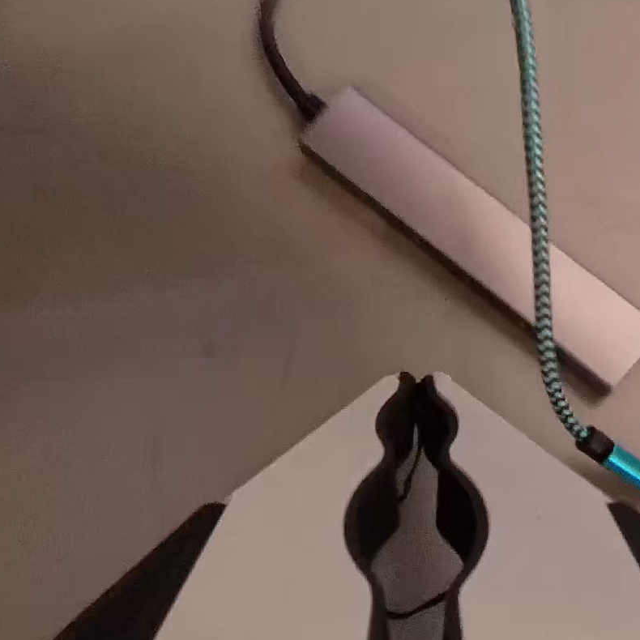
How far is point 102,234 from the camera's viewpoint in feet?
0.654

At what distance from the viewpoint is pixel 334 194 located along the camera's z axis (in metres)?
0.189

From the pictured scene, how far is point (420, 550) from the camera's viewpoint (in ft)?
0.494

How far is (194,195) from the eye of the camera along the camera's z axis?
19.8 cm

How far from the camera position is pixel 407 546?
0.152m

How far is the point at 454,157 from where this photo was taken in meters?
0.186
